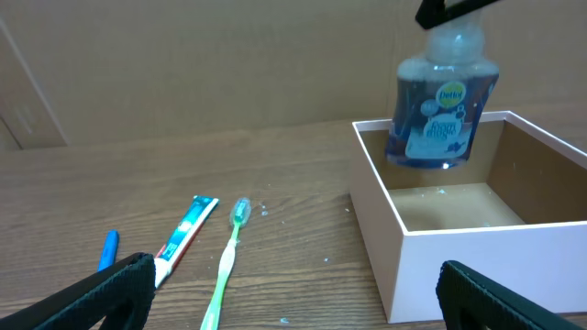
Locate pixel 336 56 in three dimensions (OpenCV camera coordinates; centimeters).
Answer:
(7.7, -20.5, 55.5)

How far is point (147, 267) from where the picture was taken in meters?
0.091

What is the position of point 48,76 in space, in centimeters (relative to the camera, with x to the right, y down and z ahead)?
(-45.4, -16.5, 54.2)

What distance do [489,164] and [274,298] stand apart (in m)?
0.313

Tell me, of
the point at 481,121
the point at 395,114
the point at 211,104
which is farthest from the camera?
the point at 211,104

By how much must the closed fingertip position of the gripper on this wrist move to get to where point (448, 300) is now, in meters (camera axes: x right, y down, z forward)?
(0.047, 0.007, -0.006)

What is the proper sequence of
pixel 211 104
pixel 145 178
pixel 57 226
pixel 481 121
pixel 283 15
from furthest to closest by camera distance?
pixel 211 104 → pixel 283 15 → pixel 145 178 → pixel 57 226 → pixel 481 121

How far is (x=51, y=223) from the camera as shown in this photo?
1.287 ft

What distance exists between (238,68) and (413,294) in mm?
475

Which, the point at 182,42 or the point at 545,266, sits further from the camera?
the point at 182,42

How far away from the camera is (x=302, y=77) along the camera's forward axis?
572mm

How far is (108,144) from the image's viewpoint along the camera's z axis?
0.602 meters

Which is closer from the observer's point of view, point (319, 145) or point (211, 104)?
point (319, 145)

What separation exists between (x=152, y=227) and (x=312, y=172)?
0.230 m

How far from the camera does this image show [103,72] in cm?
54.4

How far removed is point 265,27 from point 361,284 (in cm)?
44.5

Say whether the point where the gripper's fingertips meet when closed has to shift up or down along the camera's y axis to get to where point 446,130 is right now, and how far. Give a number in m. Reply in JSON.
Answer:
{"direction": "up", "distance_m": 0.065}

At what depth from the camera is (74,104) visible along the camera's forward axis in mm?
571

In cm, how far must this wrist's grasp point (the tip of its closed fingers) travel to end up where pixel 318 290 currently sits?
20.0

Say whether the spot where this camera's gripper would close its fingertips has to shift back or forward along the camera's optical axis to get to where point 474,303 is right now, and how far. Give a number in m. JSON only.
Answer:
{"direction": "back", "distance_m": 0.019}

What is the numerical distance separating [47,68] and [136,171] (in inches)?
10.45

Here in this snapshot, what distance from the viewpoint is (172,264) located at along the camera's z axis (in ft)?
0.983

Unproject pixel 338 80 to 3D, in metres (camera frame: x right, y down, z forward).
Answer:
(0.085, -0.167, 0.580)

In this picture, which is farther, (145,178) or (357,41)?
(357,41)

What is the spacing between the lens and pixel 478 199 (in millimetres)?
370

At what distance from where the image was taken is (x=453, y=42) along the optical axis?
0.756 feet

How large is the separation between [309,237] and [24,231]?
1.211 feet
